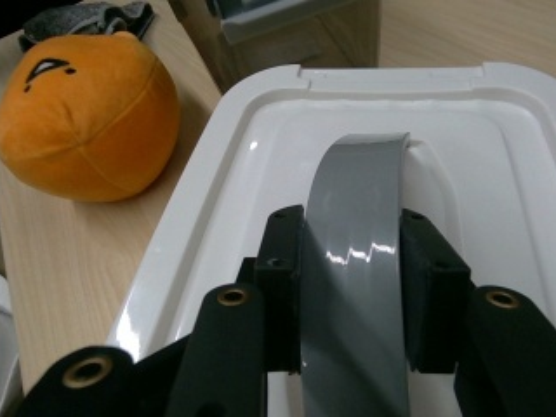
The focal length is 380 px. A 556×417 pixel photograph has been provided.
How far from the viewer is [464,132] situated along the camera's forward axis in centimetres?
15.8

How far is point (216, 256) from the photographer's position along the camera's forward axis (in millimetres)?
136

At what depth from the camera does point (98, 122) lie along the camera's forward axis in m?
0.235

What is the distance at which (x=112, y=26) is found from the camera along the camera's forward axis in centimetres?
40.5

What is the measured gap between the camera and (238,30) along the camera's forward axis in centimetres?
20.5

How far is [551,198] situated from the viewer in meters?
0.125

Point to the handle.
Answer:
(357, 226)

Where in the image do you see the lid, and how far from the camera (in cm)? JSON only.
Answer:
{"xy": [548, 218], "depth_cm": 11.9}

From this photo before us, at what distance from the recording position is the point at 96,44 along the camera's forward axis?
26.7cm

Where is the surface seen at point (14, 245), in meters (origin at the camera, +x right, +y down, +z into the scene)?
(-0.203, 0.029, 0.308)

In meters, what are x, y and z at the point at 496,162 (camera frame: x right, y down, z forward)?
(0.087, -0.018, 0.143)

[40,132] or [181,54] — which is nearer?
[40,132]

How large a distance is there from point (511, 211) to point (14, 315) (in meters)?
0.303

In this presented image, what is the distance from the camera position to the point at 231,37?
0.682 ft

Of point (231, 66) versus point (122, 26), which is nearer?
point (231, 66)

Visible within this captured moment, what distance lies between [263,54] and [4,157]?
0.578 ft

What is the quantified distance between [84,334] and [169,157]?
0.441 feet

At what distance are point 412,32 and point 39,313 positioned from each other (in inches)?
14.89
